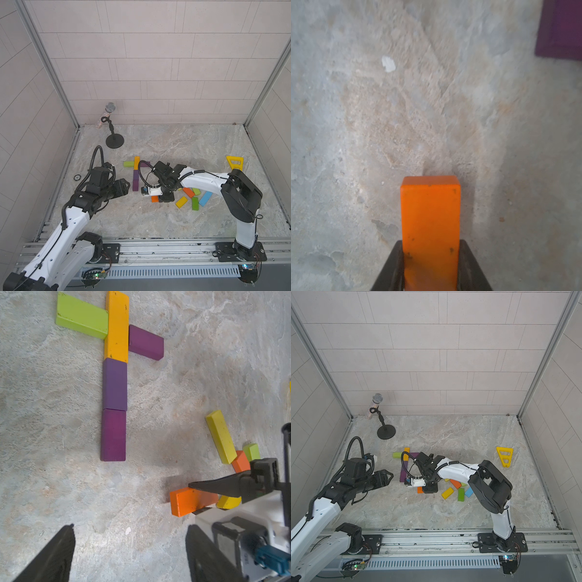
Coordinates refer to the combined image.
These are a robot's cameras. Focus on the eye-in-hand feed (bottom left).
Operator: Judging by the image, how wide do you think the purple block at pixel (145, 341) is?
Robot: 32 mm.
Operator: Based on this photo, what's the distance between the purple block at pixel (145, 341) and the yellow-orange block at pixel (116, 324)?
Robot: 45 mm.
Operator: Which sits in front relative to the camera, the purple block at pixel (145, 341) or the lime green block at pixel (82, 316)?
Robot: The lime green block.
